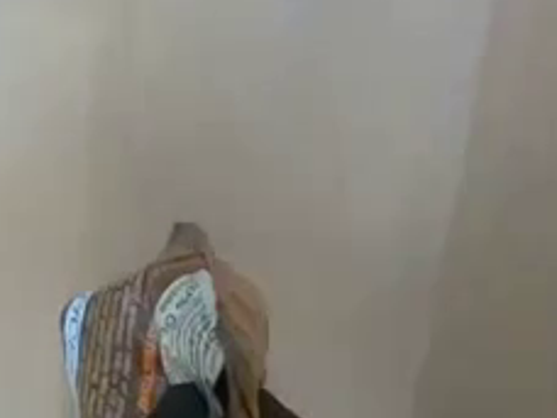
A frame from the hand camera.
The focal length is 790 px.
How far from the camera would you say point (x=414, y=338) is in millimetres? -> 220 mm.
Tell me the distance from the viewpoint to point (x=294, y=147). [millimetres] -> 203 mm.
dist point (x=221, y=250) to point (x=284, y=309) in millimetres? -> 23 mm.
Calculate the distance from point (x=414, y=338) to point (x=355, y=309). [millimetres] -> 19 mm.
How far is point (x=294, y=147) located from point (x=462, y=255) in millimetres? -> 55 mm.
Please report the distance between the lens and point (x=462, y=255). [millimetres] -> 220 mm.
